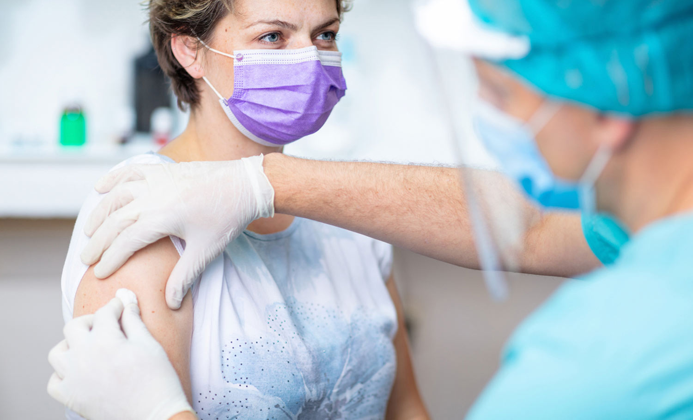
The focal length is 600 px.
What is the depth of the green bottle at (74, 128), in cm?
238.3
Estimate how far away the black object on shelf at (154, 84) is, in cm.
256.6
